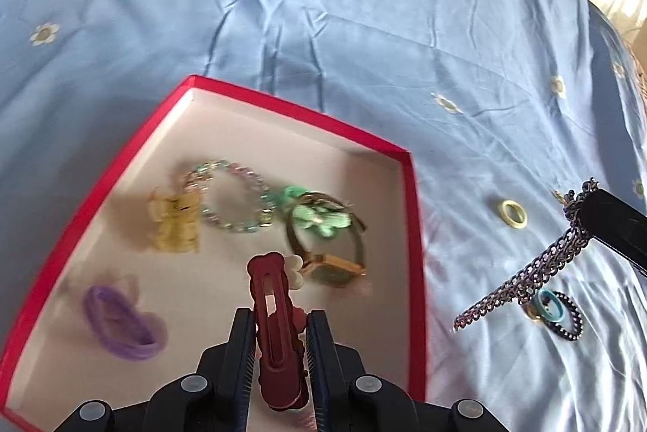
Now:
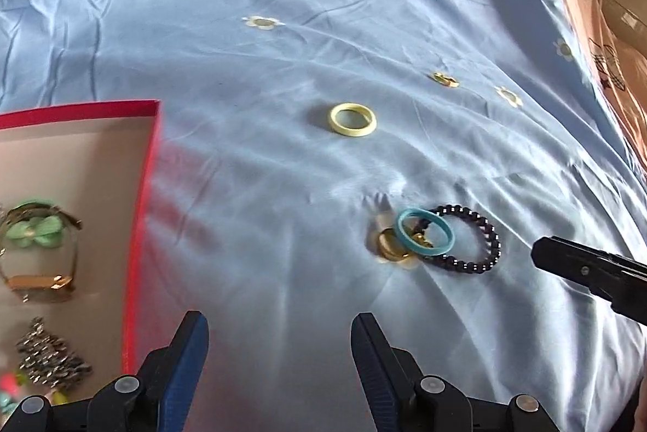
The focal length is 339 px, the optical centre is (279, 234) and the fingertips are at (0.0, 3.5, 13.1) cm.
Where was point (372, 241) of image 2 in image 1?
[523, 302]
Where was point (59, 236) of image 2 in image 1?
[336, 231]
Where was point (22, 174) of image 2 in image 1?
[265, 154]
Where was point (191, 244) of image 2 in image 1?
[432, 272]
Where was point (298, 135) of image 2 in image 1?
[483, 214]
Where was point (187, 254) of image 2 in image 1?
[431, 279]
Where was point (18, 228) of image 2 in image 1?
[304, 211]
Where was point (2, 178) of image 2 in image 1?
[242, 149]
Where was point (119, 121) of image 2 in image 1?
[370, 152]
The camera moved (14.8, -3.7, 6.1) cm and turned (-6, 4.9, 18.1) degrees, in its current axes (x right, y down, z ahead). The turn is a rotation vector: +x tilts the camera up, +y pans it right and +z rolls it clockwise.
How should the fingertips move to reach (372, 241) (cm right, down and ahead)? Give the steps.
Same point in image 1: (523, 302)
Lens distortion: too large to triangulate
Depth ≈ 20.5 cm
Right of the camera ≈ 5.8 cm
Down from the camera ≈ 0.4 cm
Offset = (right, down, depth) - fingertips = (5.8, 0.4, 20.5) - (0.0, 3.5, 13.1) = (5.8, -3.1, 7.4) cm
Would closing now pinch that exact spot? no
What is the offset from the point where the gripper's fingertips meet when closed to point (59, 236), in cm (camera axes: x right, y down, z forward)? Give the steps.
Same point in image 1: (336, 231)
Lens distortion: too large to triangulate
Depth ≈ 17.6 cm
Right of the camera ≈ -13.5 cm
Down from the camera ≈ 0.1 cm
Offset = (right, down, depth) - fingertips = (-13.5, 0.1, 17.6) - (0.0, 3.5, 13.1) = (-13.5, -3.4, 4.5) cm
Would closing now pinch that exact spot? no
